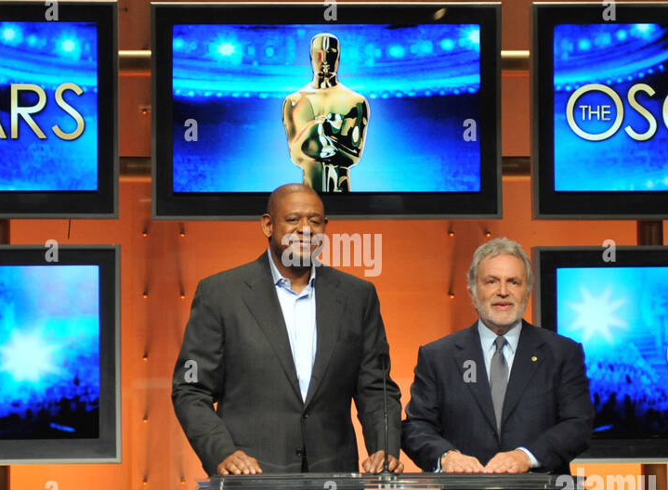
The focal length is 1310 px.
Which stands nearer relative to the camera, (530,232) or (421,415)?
(421,415)

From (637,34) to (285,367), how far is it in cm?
247

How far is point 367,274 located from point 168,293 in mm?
861

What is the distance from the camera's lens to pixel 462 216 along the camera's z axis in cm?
540

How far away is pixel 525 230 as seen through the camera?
575cm

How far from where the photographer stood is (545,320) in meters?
5.41

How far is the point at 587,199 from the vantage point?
5439mm

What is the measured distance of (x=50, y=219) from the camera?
554cm

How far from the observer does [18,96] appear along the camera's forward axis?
5393 mm

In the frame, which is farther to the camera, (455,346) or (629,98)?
(629,98)

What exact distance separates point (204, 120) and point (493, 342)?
6.78 feet

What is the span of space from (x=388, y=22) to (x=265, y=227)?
1721mm

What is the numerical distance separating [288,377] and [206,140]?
69.0 inches

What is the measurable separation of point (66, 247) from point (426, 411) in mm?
2206

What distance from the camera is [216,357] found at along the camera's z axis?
390cm

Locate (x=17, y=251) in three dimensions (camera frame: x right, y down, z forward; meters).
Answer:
(-1.31, 0.03, 5.39)

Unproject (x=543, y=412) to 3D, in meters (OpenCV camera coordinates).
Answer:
(0.58, 0.47, 3.63)

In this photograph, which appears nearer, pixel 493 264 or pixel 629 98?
pixel 493 264

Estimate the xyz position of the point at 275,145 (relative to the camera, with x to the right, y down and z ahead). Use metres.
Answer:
(-0.24, -0.41, 5.42)

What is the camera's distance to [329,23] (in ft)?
17.9

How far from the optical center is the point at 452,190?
17.8ft
